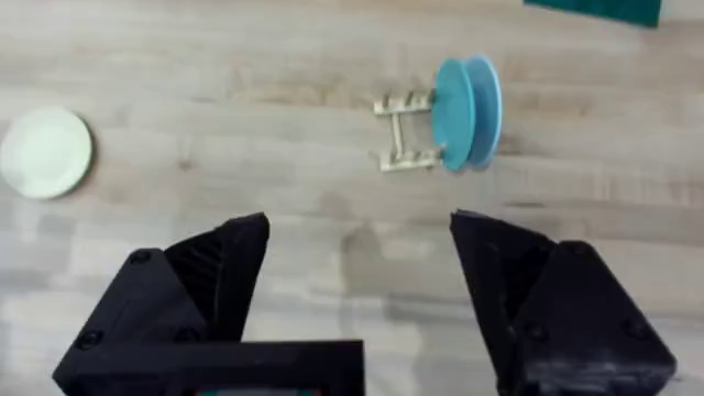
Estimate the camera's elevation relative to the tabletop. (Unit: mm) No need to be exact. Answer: 472 millimetres
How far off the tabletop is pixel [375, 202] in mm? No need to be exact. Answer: 0 millimetres
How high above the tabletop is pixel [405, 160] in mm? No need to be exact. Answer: 16 millimetres
